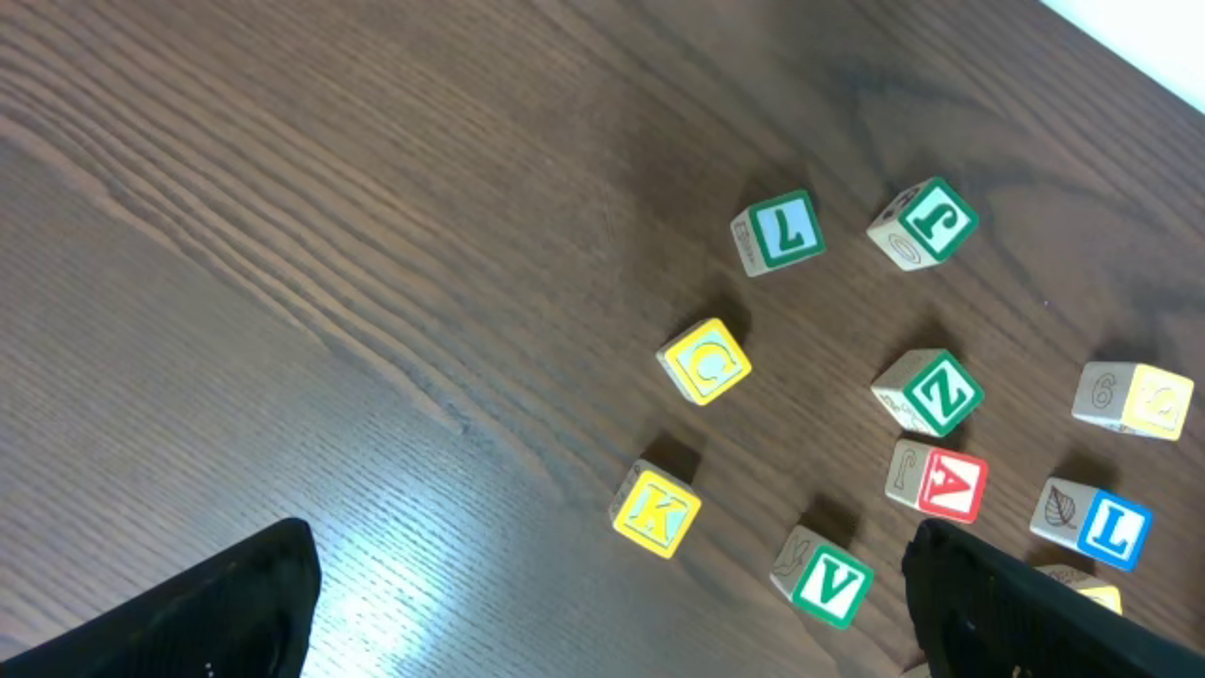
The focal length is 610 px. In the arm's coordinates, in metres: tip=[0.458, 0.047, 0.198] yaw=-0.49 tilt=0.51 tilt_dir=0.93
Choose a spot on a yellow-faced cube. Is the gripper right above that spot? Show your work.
Yellow-faced cube: at (705, 360)
Going straight down, the gripper lands at: (569, 430)
Gap right in the picture ≈ 0.059 m
Gap up in the picture ≈ 0.034 m
Picture right, in the arm's axes = (cos(yaw), sin(yaw)) = (cos(-0.49), sin(-0.49)) = (0.882, -0.471)
Picture up, in the arm's axes = (-sin(yaw), cos(yaw)) = (0.471, 0.882)
Move = gap right · picture right + gap up · picture up = 0.059 · (0.882, -0.471) + 0.034 · (0.471, 0.882) = (0.068, 0.002) m
New position = tip + move = (0.458, 0.047) + (0.068, 0.002) = (0.526, 0.049) m
Distance to move = √(0.068² + 0.002²) = 0.068 m
Lined up (within 0.02 m)? 0.068 ≥ 0.02, so no
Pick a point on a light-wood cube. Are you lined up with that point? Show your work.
Light-wood cube: at (927, 388)
Going straight down, the gripper lands at: (569, 430)
Gap right in the picture ≈ 0.163 m
Gap up in the picture ≈ 0.021 m
Picture right, in the arm's axes = (cos(yaw), sin(yaw)) = (cos(-0.49), sin(-0.49)) = (0.882, -0.471)
Picture up, in the arm's axes = (-sin(yaw), cos(yaw)) = (0.471, 0.882)
Move = gap right · picture right + gap up · picture up = 0.163 · (0.882, -0.471) + 0.021 · (0.471, 0.882) = (0.154, -0.058) m
New position = tip + move = (0.458, 0.047) + (0.154, -0.058) = (0.612, -0.011) m
Distance to move = √(0.154² + (-0.058)²) = 0.165 m
Lined up (within 0.02 m)? 0.165 ≥ 0.02, so no
